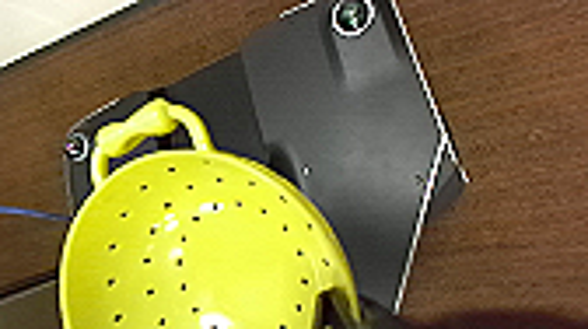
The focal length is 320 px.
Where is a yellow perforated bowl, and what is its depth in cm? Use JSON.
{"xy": [201, 253], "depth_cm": 15.7}
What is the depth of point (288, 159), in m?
0.443
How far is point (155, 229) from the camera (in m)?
0.156
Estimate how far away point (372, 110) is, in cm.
40.6
